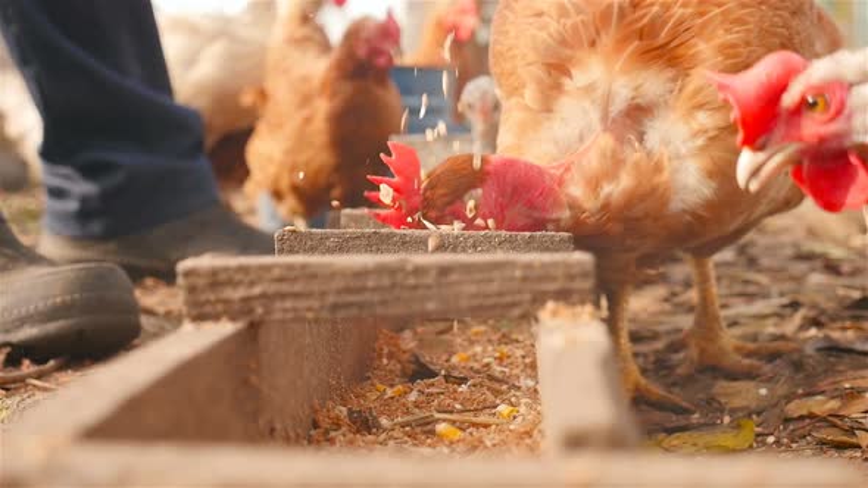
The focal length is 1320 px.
Roughly how long would you say the wooden plank near (381, 285) is? Reply in plain English.
Probably 221 mm.
What's the z-distance of the black boot near (165, 243) from the camera? Reply in plain English.
Around 1386 mm.
